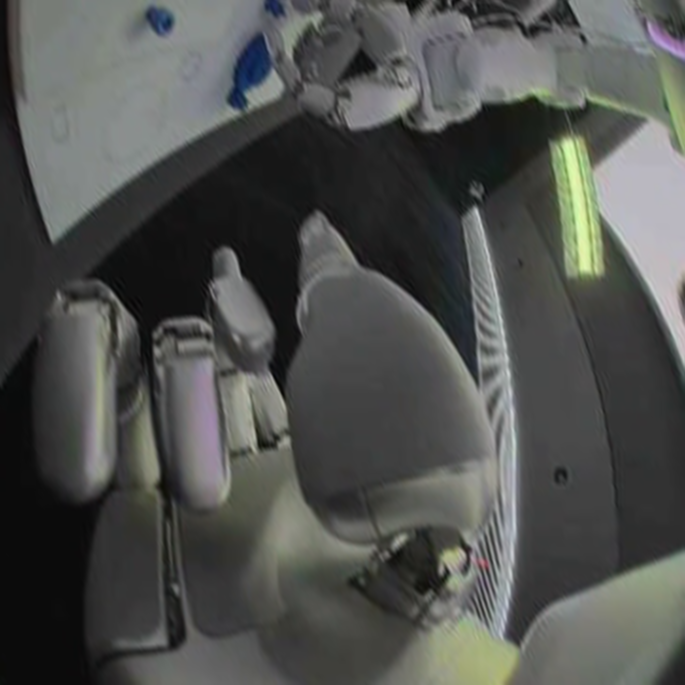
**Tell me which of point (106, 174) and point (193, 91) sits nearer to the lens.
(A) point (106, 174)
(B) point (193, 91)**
A

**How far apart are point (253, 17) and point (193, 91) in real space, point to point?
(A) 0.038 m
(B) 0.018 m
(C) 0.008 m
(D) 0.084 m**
D

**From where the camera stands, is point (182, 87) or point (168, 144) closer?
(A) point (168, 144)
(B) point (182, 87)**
B

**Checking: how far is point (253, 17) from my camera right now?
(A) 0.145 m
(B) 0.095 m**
A

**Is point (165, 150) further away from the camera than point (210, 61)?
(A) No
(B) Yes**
B

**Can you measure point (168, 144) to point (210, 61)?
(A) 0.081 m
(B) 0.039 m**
A

